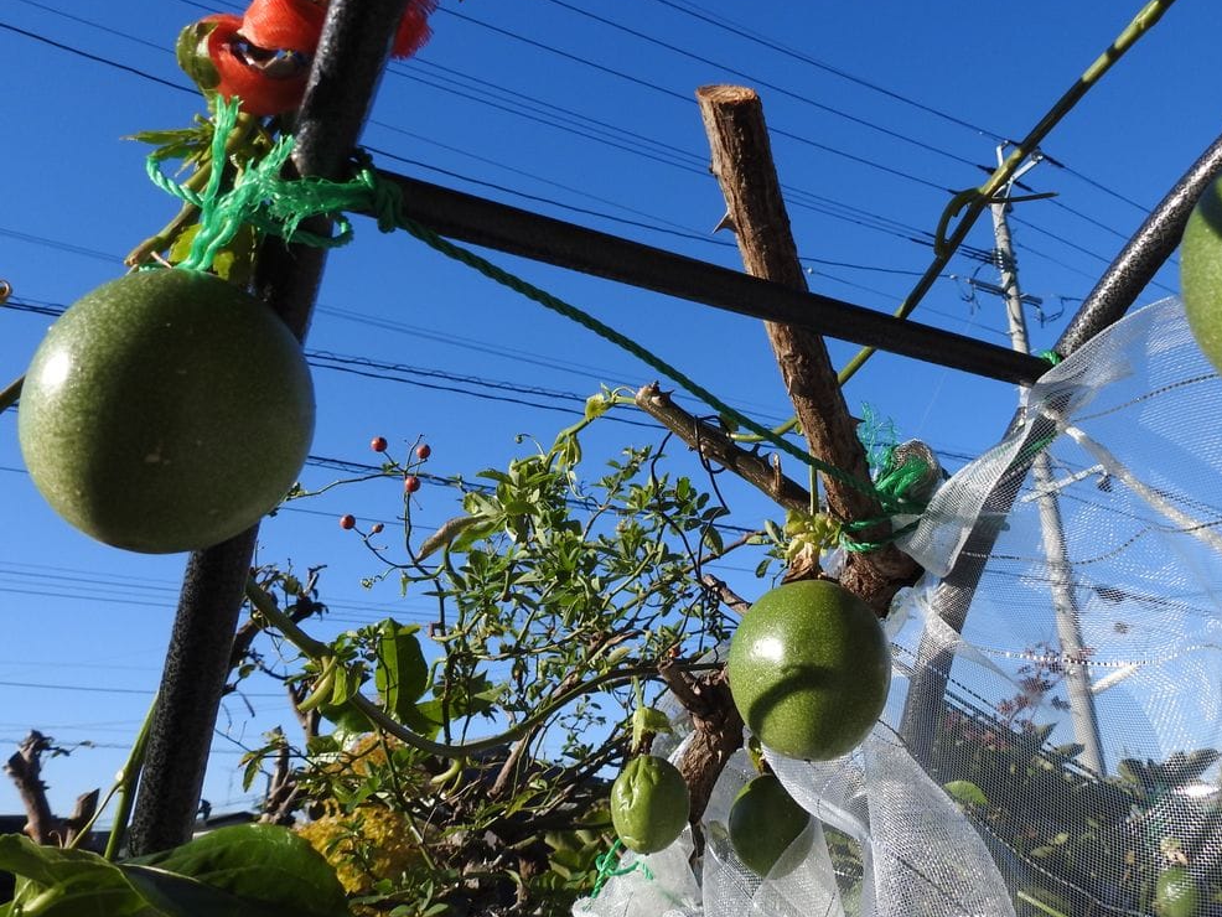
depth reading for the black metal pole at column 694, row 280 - 344 mm
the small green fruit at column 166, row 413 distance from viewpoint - 281 mm
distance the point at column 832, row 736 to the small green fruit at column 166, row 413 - 238 mm
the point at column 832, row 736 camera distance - 416 mm
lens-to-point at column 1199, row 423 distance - 409 mm
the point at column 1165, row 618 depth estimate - 418 mm
